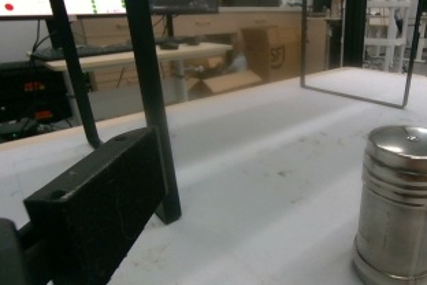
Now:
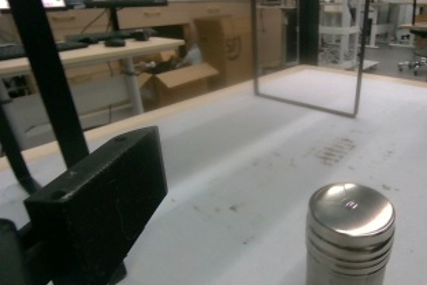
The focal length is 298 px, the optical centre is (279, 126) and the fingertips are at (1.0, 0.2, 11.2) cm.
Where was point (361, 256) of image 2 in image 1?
[424, 183]
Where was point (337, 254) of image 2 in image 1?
[397, 180]
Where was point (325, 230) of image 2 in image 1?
[386, 155]
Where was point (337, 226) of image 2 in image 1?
[399, 151]
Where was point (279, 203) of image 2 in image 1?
[327, 173]
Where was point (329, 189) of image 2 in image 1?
[389, 129]
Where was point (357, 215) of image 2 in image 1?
[420, 145]
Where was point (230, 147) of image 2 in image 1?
[277, 126]
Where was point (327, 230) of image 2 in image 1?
[389, 155]
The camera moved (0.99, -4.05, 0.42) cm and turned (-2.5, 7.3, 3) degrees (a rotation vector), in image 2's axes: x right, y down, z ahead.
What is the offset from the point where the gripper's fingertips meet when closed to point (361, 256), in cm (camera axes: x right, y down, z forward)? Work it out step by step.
Same point in image 1: (424, 183)
Lens distortion: small
Corrected for the turn = (424, 183) rotated by (2.5, -7.3, -3) degrees = (381, 161)
Parallax in y = 161 - 256 = -95 px
Pixels from centre = 161 - 126 = 35 px
Depth = (focal length · move down - pixels from centre · move ahead) / parallax = (298 · (-4.05) - 35 · 0.42) / (-95) = (-1206.9 - 14.7) / (-95) = -1221.6 / (-95) = 12.9 cm
Right of the camera = (x - centre x) · depth / focal length = (361 - 279) · 12.9 / 298 = 3.5 cm
Down from the camera = (y - centre y) · depth / focal length = (256 - 126) · 12.9 / 298 = 5.6 cm
Offset = (right, down, depth) - fingertips = (3.5, 5.6, 12.9) - (1.0, 0.2, 11.2) = (2.5, 5.4, 1.7) cm
If I closed now, would that point be between the fingertips? no
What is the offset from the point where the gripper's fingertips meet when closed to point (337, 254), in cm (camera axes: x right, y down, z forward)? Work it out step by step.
Same point in image 1: (397, 180)
Lens distortion: small
Corrected for the turn = (397, 180) rotated by (2.5, -7.3, -3) degrees = (357, 160)
Parallax in y = 160 - 254 = -94 px
Pixels from centre = 160 - 126 = 34 px
Depth = (focal length · move down - pixels from centre · move ahead) / parallax = (298 · (-4.05) - 34 · 0.42) / (-94) = (-1206.9 - 14.28) / (-94) = -1221.18 / (-94) = 13.0 cm
Right of the camera = (x - centre x) · depth / focal length = (337 - 279) · 13.0 / 298 = 2.5 cm
Down from the camera = (y - centre y) · depth / focal length = (254 - 126) · 13.0 / 298 = 5.6 cm
Offset = (right, down, depth) - fingertips = (2.5, 5.6, 13.0) - (1.0, 0.2, 11.2) = (1.5, 5.4, 1.8) cm
If I closed now, would that point be between the fingertips? no
